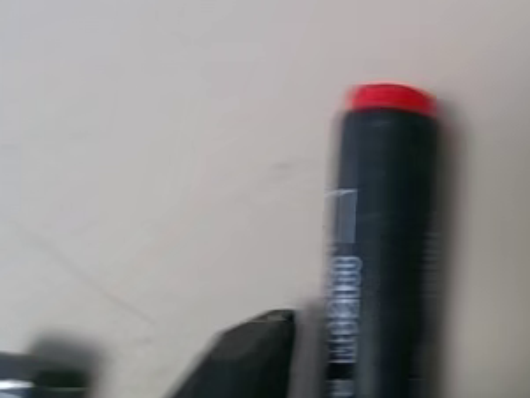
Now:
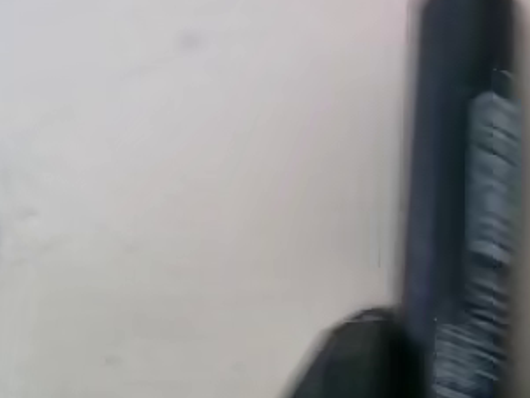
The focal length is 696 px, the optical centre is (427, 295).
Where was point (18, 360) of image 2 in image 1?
out of view
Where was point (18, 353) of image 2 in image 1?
out of view
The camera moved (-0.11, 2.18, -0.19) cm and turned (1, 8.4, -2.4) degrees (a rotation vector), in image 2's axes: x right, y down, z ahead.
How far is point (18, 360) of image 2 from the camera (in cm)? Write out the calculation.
Match in image 1: out of view, so can't triangulate
Depth by eye ≈ 11.6 cm
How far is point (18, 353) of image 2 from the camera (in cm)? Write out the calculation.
Match in image 1: out of view, so can't triangulate
Depth by eye ≈ 11.6 cm
